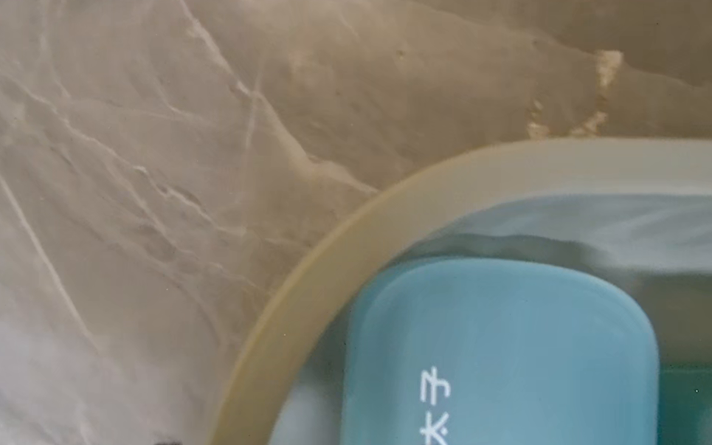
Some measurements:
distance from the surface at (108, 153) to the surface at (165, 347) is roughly 55 millimetres
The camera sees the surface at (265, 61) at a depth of 140 millimetres.
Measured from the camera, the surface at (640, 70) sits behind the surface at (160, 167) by 24 millimetres.
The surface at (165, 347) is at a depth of 136 millimetres.
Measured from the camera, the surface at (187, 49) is 136 millimetres away.
